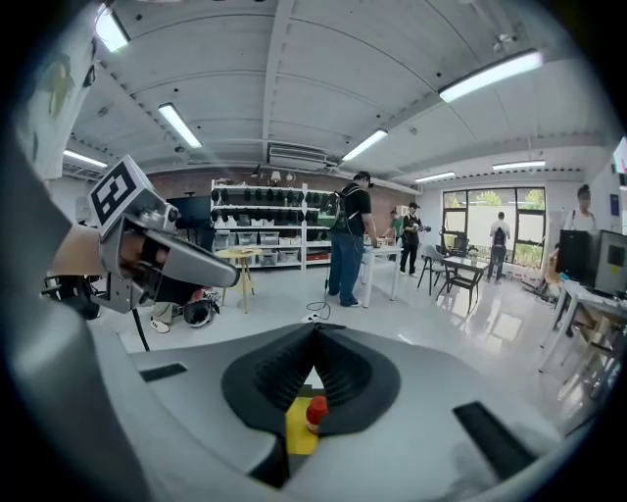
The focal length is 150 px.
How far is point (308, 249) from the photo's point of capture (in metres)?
3.743

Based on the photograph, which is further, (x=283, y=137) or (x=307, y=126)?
(x=283, y=137)

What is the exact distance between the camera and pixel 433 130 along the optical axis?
1.789 meters

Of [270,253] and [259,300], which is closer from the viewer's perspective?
[259,300]

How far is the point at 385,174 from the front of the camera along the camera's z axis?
171.25 inches

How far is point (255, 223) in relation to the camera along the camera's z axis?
3012 mm

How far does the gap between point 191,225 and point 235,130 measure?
2.231 metres

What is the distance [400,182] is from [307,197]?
381.9cm

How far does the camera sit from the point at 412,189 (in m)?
4.629

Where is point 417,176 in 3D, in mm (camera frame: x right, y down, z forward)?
(3357, -2281, 3977)

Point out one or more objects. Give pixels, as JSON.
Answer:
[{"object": "red cap", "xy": [316, 412]}]

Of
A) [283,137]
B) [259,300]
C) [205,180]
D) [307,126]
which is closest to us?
[259,300]

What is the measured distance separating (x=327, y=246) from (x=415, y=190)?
4.066 metres

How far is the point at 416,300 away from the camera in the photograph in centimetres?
196.1

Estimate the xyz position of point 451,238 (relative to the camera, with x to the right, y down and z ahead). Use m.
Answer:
(4.561, -0.273, 3.899)

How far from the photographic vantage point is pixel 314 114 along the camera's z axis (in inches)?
75.46

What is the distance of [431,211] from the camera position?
444.6 cm

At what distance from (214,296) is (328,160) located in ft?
12.754
